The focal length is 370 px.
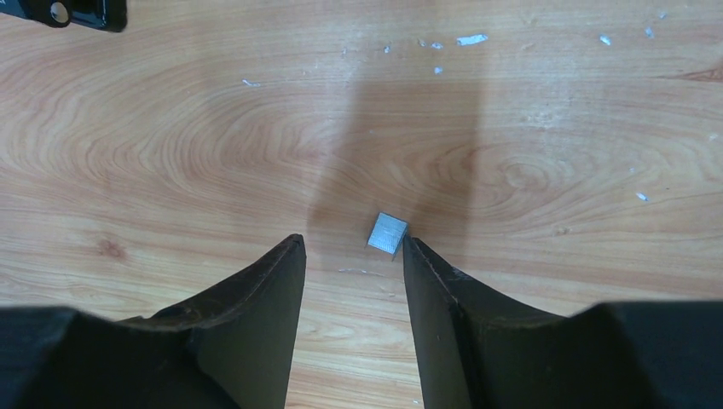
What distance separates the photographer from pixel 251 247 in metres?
0.170

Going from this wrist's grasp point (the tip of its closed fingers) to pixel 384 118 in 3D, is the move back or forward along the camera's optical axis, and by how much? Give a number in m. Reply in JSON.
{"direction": "back", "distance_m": 0.018}

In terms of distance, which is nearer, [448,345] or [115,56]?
[448,345]

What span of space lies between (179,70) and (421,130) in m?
0.096

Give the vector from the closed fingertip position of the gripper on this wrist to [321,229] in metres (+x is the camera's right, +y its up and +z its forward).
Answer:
(-0.009, 0.006, 0.008)

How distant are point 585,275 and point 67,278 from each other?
0.873ft

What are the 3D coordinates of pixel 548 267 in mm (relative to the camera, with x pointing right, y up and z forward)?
(74, -26, 142)

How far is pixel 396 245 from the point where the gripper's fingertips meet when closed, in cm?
2.2

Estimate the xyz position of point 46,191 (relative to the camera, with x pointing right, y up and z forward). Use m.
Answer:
(-0.158, 0.006, 0.184)

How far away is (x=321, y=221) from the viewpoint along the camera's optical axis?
0.510ft

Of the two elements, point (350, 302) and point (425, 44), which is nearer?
point (425, 44)

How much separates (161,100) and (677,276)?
20.8 centimetres

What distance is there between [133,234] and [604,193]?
20.7 cm

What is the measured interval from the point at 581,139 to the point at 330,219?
0.315ft

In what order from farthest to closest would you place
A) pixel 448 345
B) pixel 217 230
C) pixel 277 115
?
pixel 217 230, pixel 277 115, pixel 448 345

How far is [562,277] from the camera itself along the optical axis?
14.2 centimetres

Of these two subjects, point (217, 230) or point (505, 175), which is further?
point (217, 230)

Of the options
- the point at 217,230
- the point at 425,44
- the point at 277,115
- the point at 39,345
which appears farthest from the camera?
the point at 217,230

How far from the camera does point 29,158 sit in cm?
17.7

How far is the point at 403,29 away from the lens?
0.385 ft

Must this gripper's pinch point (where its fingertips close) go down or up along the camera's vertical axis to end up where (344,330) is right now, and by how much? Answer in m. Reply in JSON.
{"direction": "down", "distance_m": 0.045}

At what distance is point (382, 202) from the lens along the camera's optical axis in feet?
0.477

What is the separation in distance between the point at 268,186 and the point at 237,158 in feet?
0.056

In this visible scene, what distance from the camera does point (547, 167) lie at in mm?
126

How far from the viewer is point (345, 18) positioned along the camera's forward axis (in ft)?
0.393

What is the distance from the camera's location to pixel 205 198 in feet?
0.538

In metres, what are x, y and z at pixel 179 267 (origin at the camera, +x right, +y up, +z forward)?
(-0.091, -0.033, 0.186)
